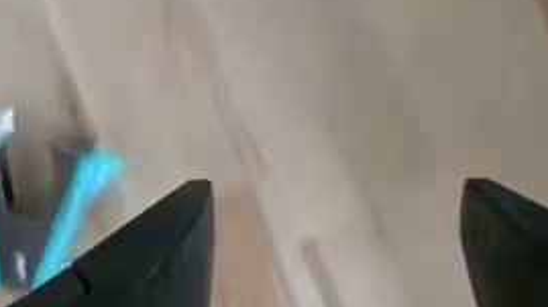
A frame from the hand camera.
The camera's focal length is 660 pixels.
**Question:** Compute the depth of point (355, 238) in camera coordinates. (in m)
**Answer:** 0.195 metres.

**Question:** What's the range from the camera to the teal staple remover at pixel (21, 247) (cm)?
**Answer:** 20.1 centimetres.

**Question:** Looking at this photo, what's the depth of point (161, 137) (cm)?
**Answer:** 20.0 centimetres.

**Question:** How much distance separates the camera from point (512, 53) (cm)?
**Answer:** 18.3 centimetres.

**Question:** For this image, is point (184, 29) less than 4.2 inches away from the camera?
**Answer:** No.

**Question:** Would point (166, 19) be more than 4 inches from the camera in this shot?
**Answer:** Yes.

